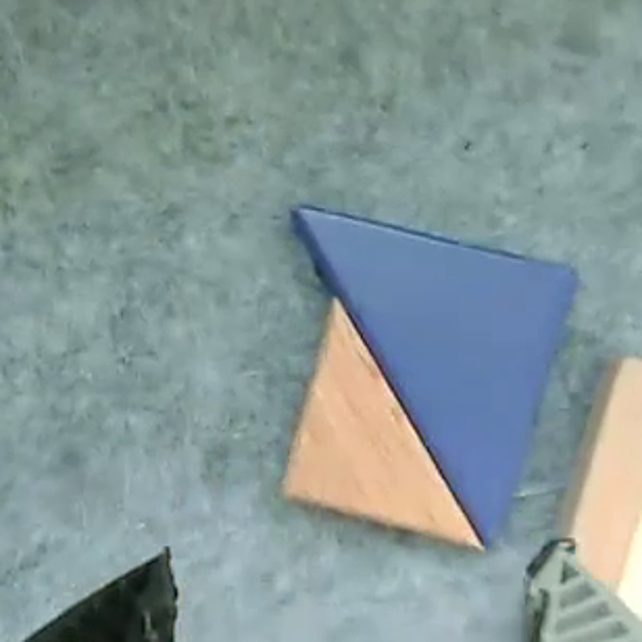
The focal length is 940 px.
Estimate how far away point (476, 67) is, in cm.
15.4
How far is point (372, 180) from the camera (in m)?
0.158
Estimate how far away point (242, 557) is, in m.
0.168
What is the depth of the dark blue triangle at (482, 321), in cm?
14.6
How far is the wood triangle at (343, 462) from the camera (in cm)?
15.2
